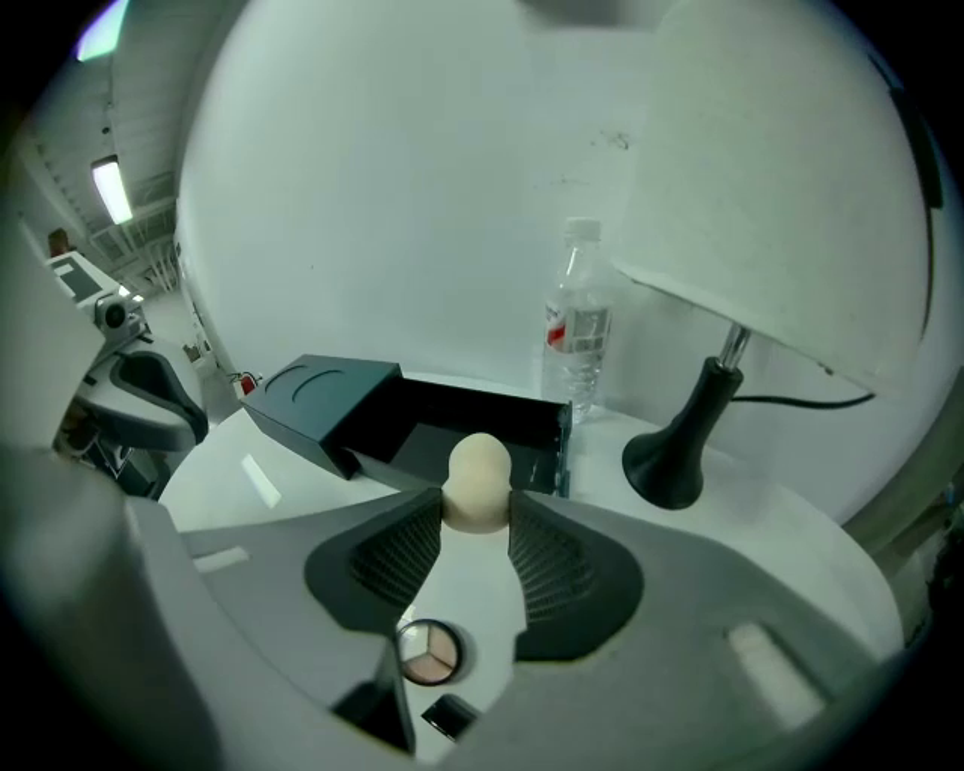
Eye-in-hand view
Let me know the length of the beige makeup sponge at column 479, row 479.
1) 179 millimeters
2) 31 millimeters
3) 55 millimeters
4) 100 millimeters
3

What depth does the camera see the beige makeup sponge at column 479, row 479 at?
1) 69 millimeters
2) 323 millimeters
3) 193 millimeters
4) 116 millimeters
4

